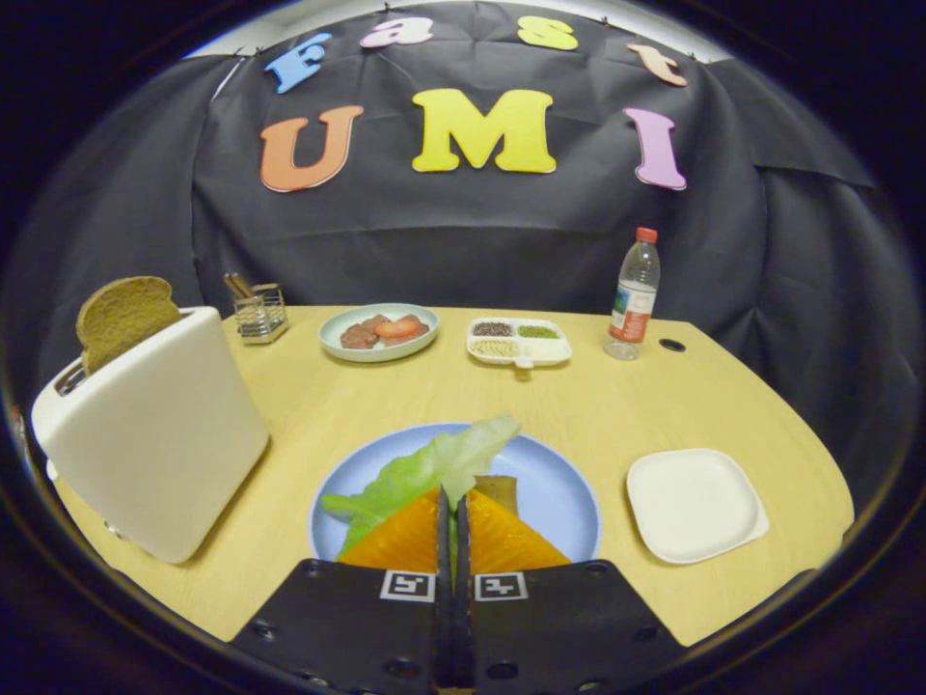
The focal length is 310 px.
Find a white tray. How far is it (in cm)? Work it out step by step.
Location: (540, 350)
Opposite edges: (465, 340), (570, 345)
Apparent size = √((570 − 465)² + (345 − 340)²) = 105 px
Physical size ≈ 17.3 cm
Depth = focal length × physical size / apparent size = 310 × 17.3 / 105 = 51.1 cm
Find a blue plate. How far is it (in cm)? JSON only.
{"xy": [558, 508], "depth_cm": 20.3}
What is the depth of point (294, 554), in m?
0.16
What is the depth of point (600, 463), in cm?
26.5
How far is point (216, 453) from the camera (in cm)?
17.9
